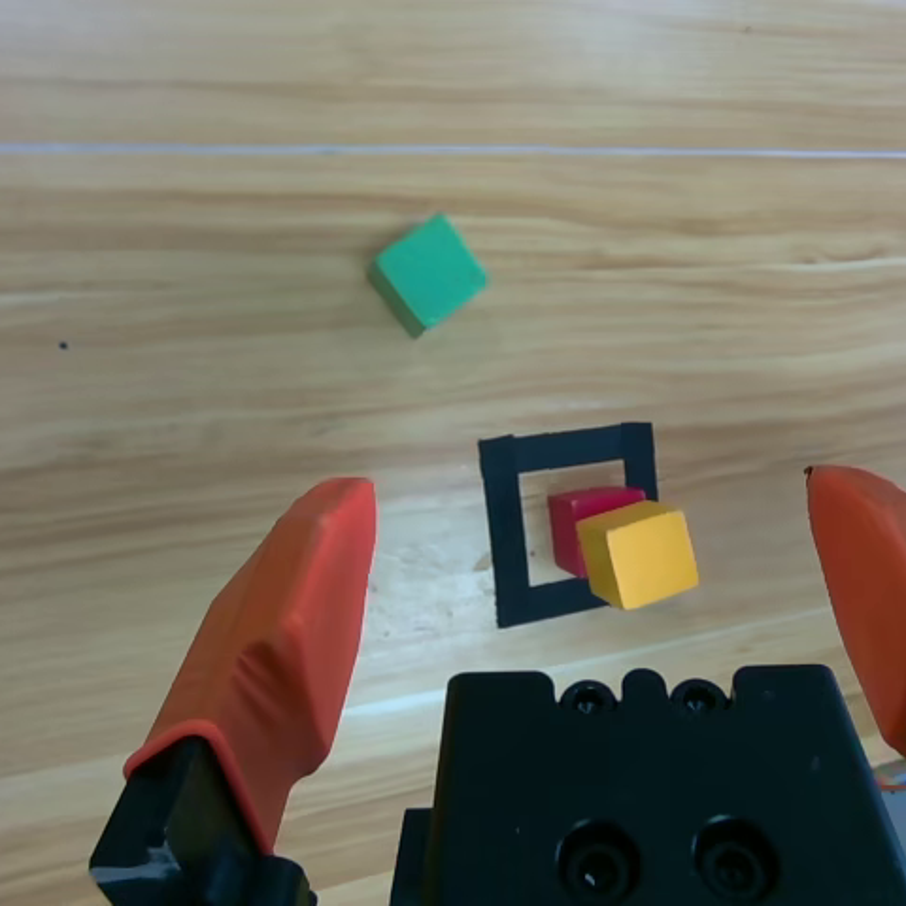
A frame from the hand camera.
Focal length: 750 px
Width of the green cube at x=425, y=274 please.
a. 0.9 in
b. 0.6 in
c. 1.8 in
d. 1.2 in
c

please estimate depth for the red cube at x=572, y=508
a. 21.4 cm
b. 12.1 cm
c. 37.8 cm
c

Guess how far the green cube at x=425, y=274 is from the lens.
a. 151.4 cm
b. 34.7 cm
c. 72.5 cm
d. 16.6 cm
b

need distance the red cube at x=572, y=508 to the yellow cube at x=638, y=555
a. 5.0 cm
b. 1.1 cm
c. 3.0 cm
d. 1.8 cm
a

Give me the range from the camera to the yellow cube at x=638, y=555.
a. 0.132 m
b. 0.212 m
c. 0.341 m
c

